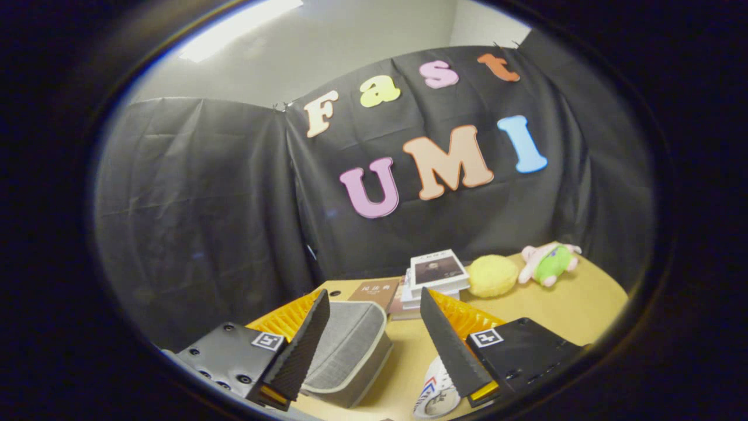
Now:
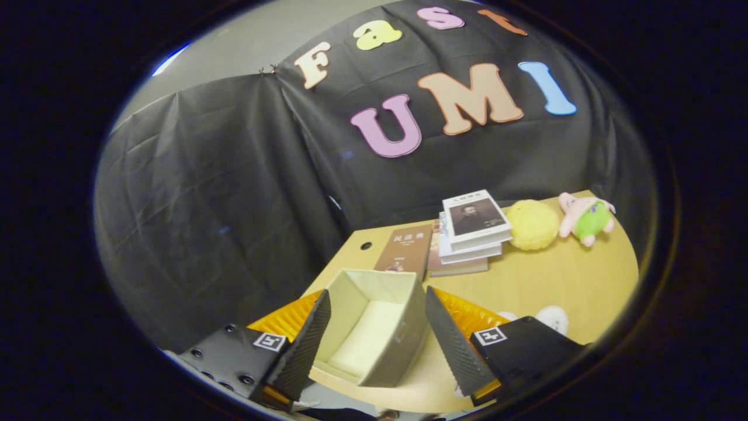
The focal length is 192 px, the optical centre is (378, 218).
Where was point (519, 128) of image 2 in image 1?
[488, 191]
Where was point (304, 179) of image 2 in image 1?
[287, 224]
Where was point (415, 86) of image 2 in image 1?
[400, 150]
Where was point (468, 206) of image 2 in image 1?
[432, 263]
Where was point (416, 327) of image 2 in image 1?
[371, 357]
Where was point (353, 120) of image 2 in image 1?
[341, 177]
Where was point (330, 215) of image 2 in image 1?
[305, 262]
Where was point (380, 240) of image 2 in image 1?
[348, 289]
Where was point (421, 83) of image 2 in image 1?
[405, 147]
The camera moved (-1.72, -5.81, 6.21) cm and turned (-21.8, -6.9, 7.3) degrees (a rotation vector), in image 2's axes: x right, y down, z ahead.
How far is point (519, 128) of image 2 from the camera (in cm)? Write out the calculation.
In image 1: (488, 191)
Lens distortion: too large to triangulate
Depth ~ 52.4 cm
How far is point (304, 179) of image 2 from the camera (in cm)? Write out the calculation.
In image 1: (287, 224)
Lens distortion: too large to triangulate
Depth ~ 94.9 cm
